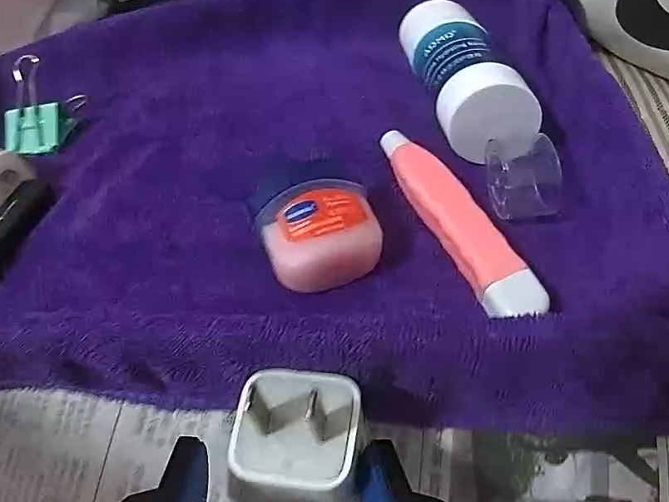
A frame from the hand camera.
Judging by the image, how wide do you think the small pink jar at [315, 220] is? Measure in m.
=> 0.033 m
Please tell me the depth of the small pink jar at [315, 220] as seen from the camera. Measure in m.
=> 0.144 m
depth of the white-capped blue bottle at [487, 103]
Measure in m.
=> 0.148 m
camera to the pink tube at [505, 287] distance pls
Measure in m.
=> 0.130 m
